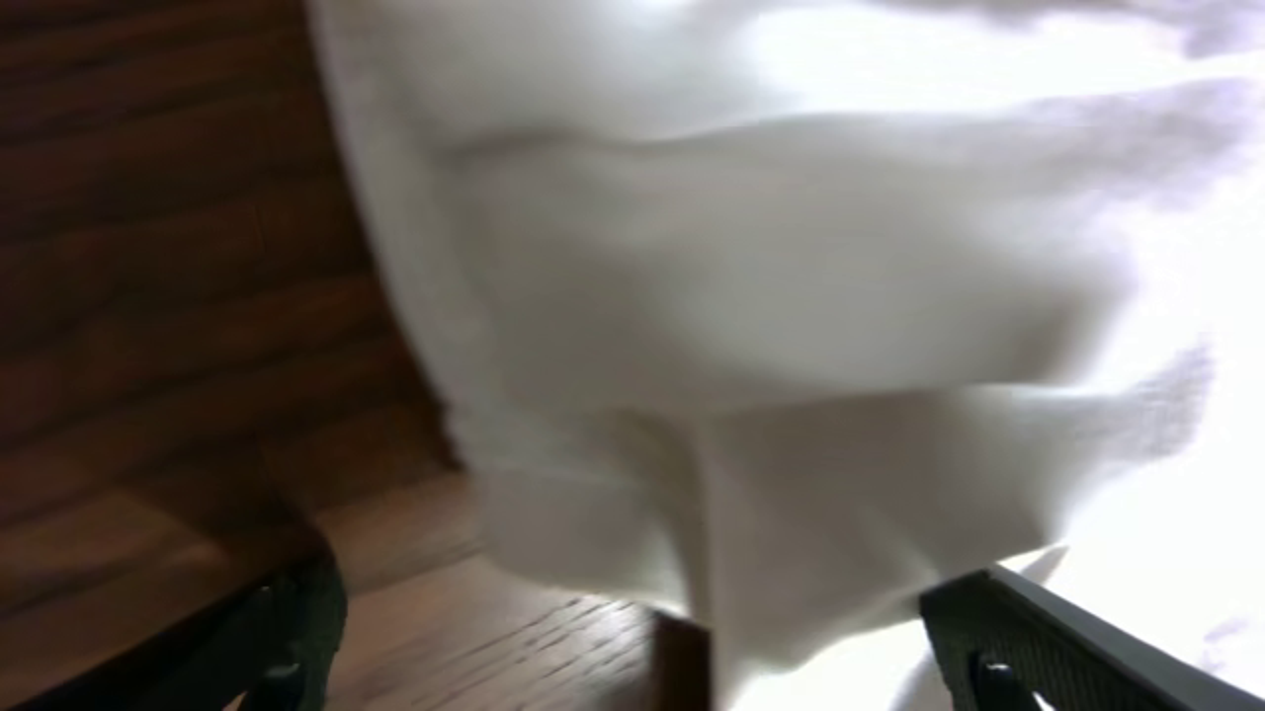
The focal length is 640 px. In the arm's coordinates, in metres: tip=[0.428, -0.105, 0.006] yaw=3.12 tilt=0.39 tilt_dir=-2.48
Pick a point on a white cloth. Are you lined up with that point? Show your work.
White cloth: pixel (819, 255)
Going straight down, the gripper lands at: (604, 534)
Error right in the image ≈ 0.035 m
Error up in the image ≈ 0.047 m
Image right, in the arm's axes = (cos(yaw), sin(yaw)) = (cos(3.12), sin(3.12)) = (-1.000, 0.022)
Image up, in the arm's axes = (-sin(yaw), cos(yaw)) = (-0.022, -1.000)
Move = error right * image right + error up * image up = 0.035 * (-1.000, 0.022) + 0.047 * (-0.022, -1.000) = (-0.036, -0.046) m
New position = tip + move = (0.428, -0.105) + (-0.036, -0.046) = (0.392, -0.151) m
Distance to move = sqrt((-0.036)^2 + (-0.046)^2) = 0.058 m
Lined up (within 0.02 m)? 0.058 >= 0.02, so no
